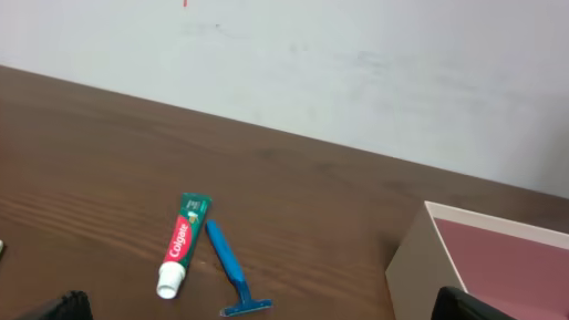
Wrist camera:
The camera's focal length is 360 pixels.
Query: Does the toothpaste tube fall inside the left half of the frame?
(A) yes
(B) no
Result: A
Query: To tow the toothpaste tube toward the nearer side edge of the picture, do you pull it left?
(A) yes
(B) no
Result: A
